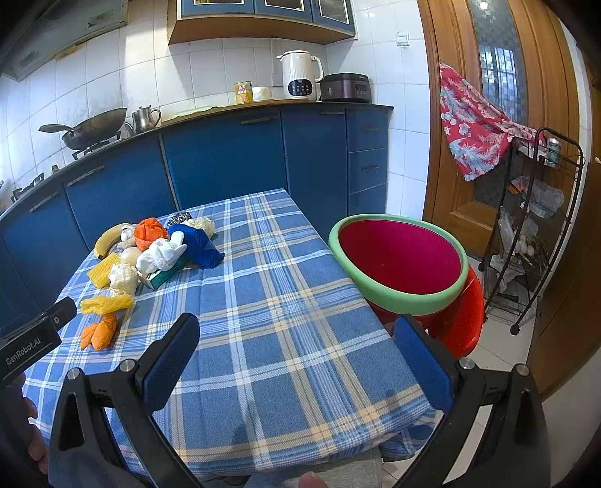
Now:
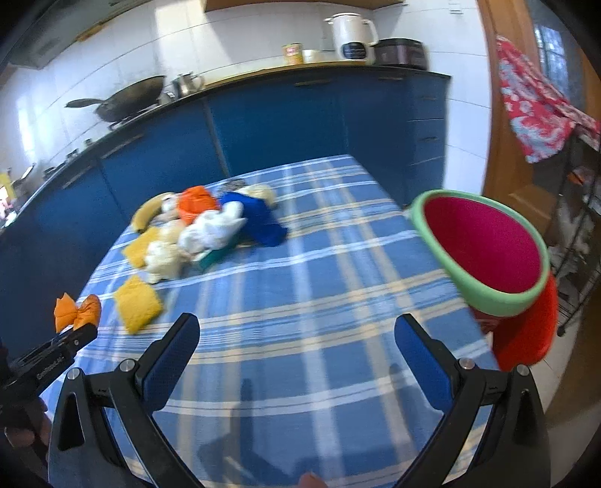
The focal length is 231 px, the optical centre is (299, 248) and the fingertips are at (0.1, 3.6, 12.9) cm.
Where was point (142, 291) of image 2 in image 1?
[106, 304]
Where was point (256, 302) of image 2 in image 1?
[195, 310]
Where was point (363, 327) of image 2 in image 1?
[275, 323]
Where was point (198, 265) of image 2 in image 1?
[150, 283]
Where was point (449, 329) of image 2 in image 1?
[350, 322]
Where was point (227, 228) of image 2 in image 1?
[174, 252]
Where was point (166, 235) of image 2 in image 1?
[125, 259]
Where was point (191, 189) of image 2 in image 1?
[145, 221]
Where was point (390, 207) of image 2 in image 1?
[309, 232]
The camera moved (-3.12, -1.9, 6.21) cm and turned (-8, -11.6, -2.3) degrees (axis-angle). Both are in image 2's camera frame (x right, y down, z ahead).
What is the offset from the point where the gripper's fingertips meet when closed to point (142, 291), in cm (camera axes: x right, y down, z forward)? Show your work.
Same point in image 1: (106, 304)
Lens distortion: too large to triangulate
Estimated depth ≈ 22.8 cm
Right of the camera ≈ -18.8 cm
Down from the camera ≈ 5.2 cm
From the fingertips = (right, down, depth) - fingertips = (-18.8, 5.2, 22.8) - (0.1, 3.6, 12.9) = (-18.9, 1.6, 9.9) cm
Between the fingers? no
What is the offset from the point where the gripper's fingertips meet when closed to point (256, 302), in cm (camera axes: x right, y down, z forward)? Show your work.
Same point in image 1: (195, 310)
Lens distortion: too large to triangulate
Estimated depth ≈ 21.4 cm
Right of the camera ≈ -4.1 cm
Down from the camera ≈ 5.2 cm
From the fingertips = (right, down, depth) - fingertips = (-4.1, 5.2, 21.4) - (0.1, 3.6, 12.9) = (-4.2, 1.6, 8.5) cm
Between the fingers? no
